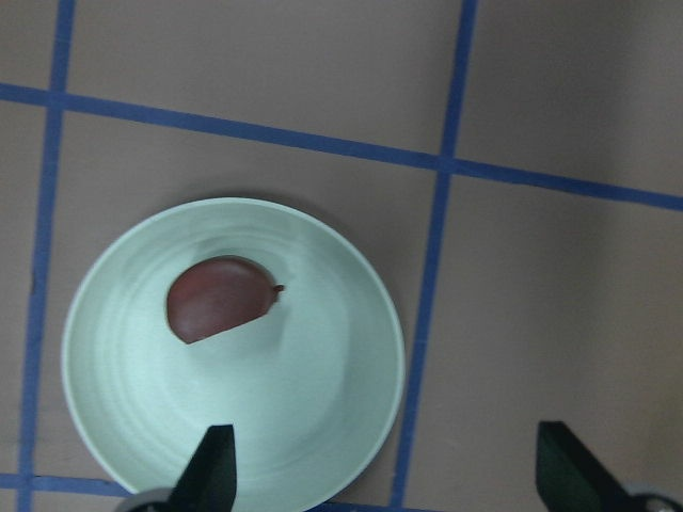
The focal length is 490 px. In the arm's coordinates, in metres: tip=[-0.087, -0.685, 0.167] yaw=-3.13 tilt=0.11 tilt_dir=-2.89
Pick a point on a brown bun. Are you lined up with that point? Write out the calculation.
Brown bun: pixel (219, 300)
Where the gripper would land: (338, 327)
Gap right in the image ≈ -0.071 m
Gap up in the image ≈ 0.025 m
Image right, in the arm's axes = (cos(yaw), sin(yaw)) = (cos(-3.13), sin(-3.13)) = (-1.000, -0.012)
Image up, in the arm's axes = (-sin(yaw), cos(yaw)) = (0.012, -1.000)
Move = gap right × image right + gap up × image up = -0.071 × (-1.000, -0.012) + 0.025 × (0.012, -1.000) = (0.071, -0.024) m
New position = tip + move = (-0.087, -0.685) + (0.071, -0.024) = (-0.016, -0.709) m
Distance to move = √(0.071² + (-0.024)²) = 0.075 m
Lined up (within 0.02 m)? 0.075 ≥ 0.02, so no
